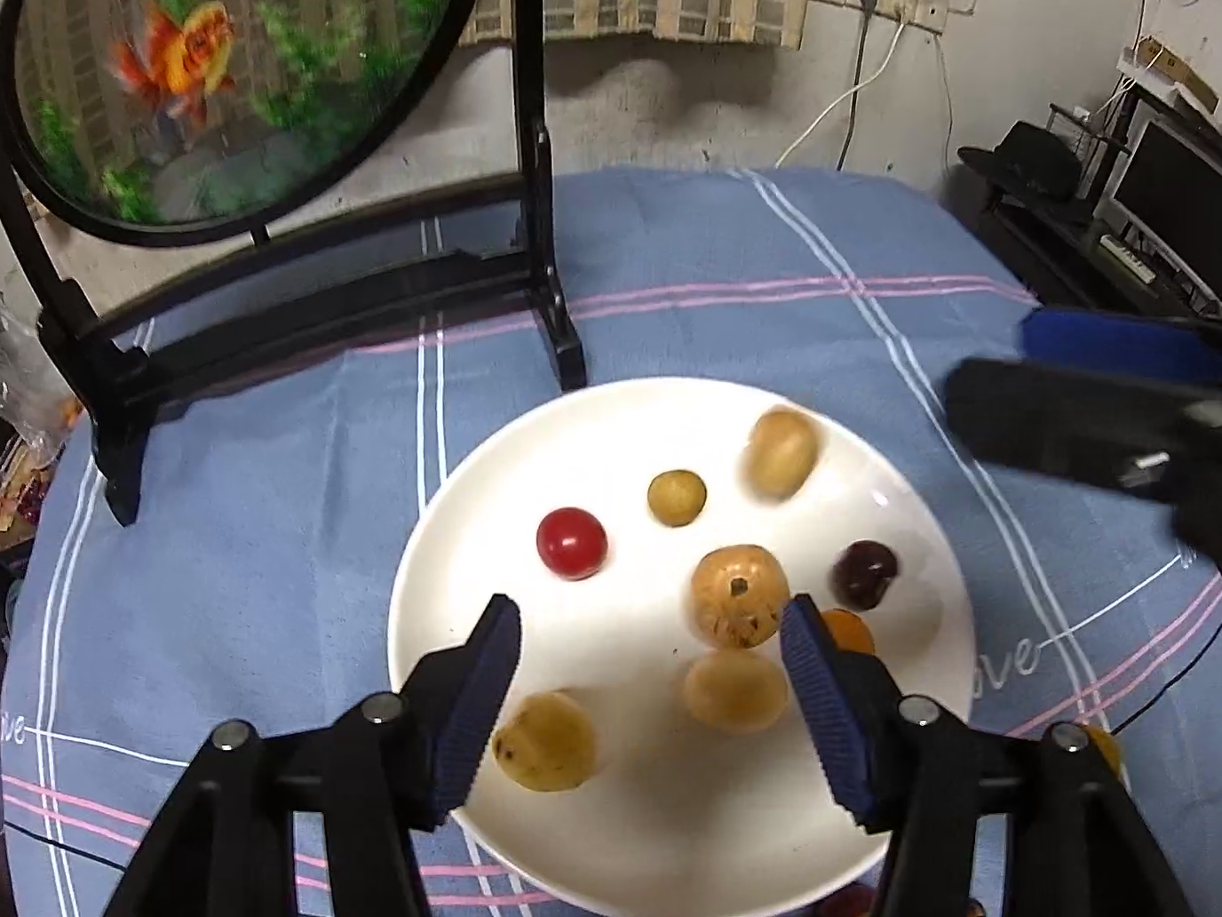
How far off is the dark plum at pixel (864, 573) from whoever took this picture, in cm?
Looking through the camera, the dark plum at pixel (864, 573) is about 23.3 cm away.
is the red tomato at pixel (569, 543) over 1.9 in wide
No.
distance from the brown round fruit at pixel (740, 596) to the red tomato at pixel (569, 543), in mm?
The estimated distance from the red tomato at pixel (569, 543) to the brown round fruit at pixel (740, 596) is 76 mm.
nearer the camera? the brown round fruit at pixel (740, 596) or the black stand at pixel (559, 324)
Depth-wise, of the brown round fruit at pixel (740, 596) and the black stand at pixel (559, 324), the nearer is the brown round fruit.
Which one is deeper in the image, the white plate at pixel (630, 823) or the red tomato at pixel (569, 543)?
Of the red tomato at pixel (569, 543) and the white plate at pixel (630, 823), the camera is farther from the red tomato.
